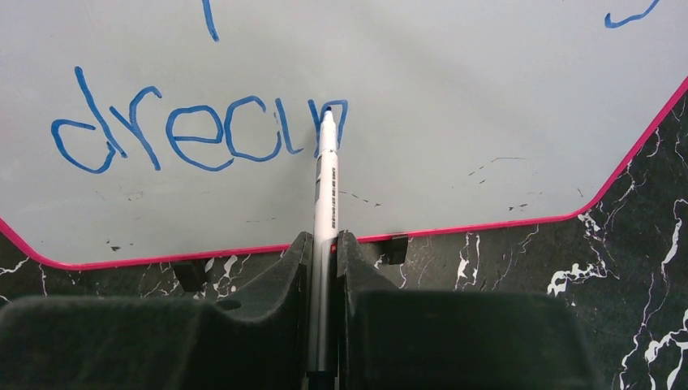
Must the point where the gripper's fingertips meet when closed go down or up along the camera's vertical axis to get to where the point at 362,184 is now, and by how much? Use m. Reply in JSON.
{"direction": "up", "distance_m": 0.027}

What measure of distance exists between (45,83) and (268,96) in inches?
3.83

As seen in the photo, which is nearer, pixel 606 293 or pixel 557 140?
pixel 557 140

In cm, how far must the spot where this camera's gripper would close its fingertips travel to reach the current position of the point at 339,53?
8.7

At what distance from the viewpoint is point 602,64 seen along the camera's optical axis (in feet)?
0.619

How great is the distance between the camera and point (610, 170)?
255 millimetres

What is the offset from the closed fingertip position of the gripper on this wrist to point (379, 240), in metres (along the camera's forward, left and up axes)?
(0.126, -0.035, -0.015)

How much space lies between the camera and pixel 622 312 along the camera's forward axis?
12.43 inches

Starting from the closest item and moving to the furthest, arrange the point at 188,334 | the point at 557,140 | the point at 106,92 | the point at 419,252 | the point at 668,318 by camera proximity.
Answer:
the point at 188,334
the point at 106,92
the point at 557,140
the point at 419,252
the point at 668,318

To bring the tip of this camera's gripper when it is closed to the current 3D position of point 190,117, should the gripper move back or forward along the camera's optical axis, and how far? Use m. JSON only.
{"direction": "forward", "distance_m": 0.028}

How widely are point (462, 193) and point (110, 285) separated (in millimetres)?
273

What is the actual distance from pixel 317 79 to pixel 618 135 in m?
0.204

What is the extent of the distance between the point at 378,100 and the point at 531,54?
8.1 centimetres

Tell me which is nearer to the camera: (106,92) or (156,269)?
(106,92)

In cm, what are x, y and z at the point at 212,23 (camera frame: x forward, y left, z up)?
(14.7, 5.6, 7.4)

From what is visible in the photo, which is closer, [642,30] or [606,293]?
[642,30]

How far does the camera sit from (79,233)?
0.224 m

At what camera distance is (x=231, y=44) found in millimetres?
155

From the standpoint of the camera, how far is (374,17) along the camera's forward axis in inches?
6.09

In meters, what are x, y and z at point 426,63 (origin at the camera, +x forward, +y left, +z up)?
(0.175, -0.041, 0.067)

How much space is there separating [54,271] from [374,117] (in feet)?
0.873

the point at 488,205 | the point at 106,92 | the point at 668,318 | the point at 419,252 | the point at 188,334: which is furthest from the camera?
the point at 668,318

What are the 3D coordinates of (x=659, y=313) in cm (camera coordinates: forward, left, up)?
(32.0, -28.9, -10.5)

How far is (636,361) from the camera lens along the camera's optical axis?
0.311 metres

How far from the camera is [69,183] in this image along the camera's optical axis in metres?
0.195

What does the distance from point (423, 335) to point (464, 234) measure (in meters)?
0.293

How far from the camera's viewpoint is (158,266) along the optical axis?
27.4 centimetres
